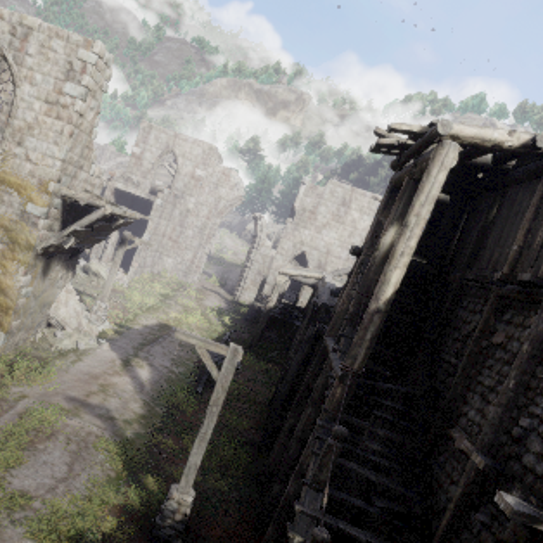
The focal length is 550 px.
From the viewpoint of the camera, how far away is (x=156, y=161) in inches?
1659

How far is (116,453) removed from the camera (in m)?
15.2

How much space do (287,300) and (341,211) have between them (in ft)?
26.2

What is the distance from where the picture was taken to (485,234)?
1395cm

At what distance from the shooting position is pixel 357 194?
42501mm

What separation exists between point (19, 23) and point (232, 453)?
1568 cm

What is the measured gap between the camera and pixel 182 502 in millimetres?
12169

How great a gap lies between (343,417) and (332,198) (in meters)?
32.1

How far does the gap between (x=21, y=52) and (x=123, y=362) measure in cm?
1204

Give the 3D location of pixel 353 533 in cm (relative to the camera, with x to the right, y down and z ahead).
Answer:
(140, 464, 986)

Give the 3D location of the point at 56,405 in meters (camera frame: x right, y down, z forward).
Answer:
(-6.72, 4.16, 16.40)

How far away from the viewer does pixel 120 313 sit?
94.6 feet

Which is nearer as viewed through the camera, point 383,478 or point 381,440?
point 383,478

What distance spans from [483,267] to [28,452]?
11947mm

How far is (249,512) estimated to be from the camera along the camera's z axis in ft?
49.5

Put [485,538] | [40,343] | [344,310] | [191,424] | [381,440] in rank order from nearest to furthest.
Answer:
[485,538], [381,440], [344,310], [191,424], [40,343]

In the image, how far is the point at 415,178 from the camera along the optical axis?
13.6 metres

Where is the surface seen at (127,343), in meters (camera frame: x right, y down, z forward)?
(-6.68, 3.30, 24.59)

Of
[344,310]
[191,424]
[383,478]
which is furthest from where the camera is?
[191,424]

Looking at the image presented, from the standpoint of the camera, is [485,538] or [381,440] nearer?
[485,538]

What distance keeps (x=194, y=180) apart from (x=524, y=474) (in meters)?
36.7

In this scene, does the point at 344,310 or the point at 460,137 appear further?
the point at 344,310

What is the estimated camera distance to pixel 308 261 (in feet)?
140
